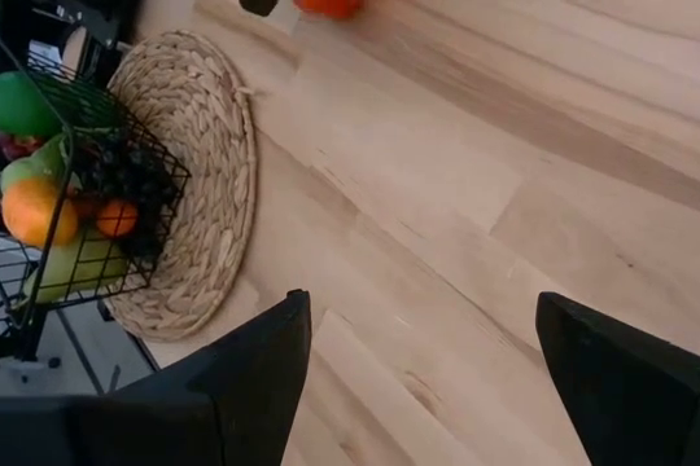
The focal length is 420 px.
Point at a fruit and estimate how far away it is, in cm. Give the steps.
Pixel: (118, 212)
Endpoints: (103, 233), (131, 205)
Size in pixels = sqrt((131 - 103)^2 + (233 - 205)^2) = 40 px
Actual size: about 4.2 cm
Depth = focal length * actual size / size in pixels = 420 * 4.2 / 40 = 44.1 cm
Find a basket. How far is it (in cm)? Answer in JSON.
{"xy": [122, 179], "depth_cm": 40.6}
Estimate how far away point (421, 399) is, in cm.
32.6
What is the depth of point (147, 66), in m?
0.52
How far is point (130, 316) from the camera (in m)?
0.54
